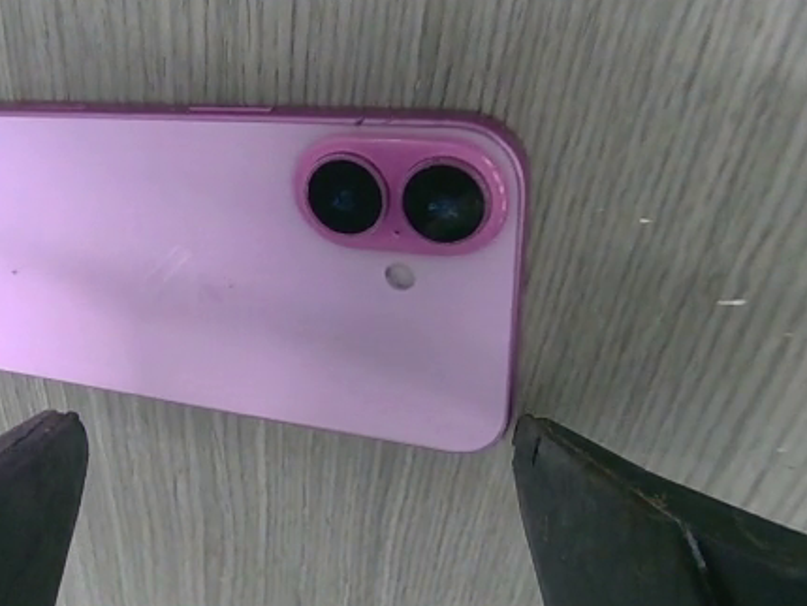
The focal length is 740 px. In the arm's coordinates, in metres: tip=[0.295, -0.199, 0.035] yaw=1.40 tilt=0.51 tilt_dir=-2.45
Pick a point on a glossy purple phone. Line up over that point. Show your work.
Glossy purple phone: at (286, 266)
Going straight down, the gripper lands at: (330, 381)
Error right in the image ≈ -0.010 m
Error up in the image ≈ 0.027 m
Image right, in the arm's axes = (cos(yaw), sin(yaw)) = (cos(1.40), sin(1.40)) = (0.170, 0.985)
Image up, in the arm's axes = (-sin(yaw), cos(yaw)) = (-0.985, 0.170)
Move = error right × image right + error up × image up = -0.010 × (0.170, 0.985) + 0.027 × (-0.985, 0.170) = (-0.028, -0.005) m
New position = tip + move = (0.295, -0.199) + (-0.028, -0.005) = (0.267, -0.204) m
Distance to move = √((-0.028)² + (-0.005)²) = 0.028 m
Lined up already (within 0.02 m)? 0.028 ≥ 0.02, so no
